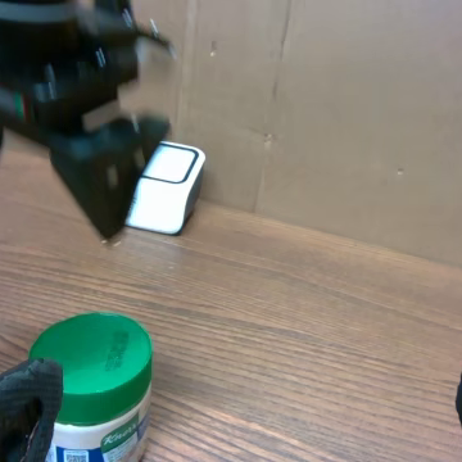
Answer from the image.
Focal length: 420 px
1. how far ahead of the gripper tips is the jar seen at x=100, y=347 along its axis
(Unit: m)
0.115
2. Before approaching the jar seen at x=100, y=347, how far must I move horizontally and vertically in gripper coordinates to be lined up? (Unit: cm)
9.2 to the left, 8.9 down
